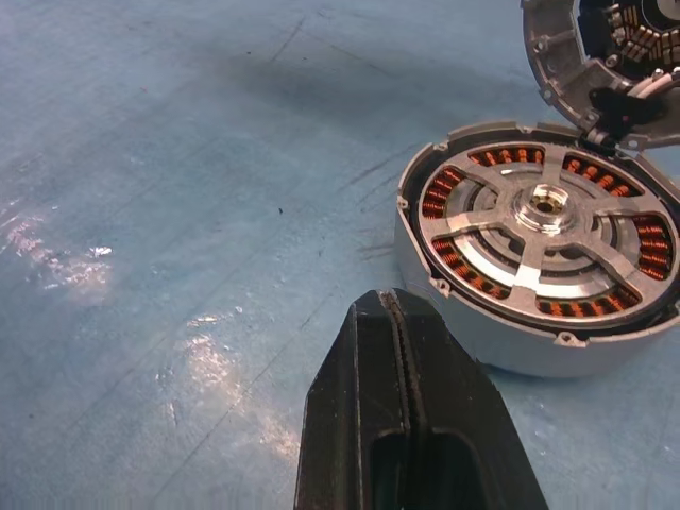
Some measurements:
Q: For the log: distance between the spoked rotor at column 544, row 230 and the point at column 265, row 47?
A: Roughly 21.8 centimetres in a straight line.
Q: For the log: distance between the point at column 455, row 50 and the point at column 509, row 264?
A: Roughly 18.4 centimetres in a straight line.
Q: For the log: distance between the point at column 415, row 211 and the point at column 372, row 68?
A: Roughly 14.4 centimetres in a straight line.
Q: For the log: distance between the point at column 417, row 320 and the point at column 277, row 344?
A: Roughly 7.8 centimetres in a straight line.
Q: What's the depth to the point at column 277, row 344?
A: About 14.5 centimetres from the camera.
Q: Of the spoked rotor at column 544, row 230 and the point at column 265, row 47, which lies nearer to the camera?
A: That's the spoked rotor at column 544, row 230.
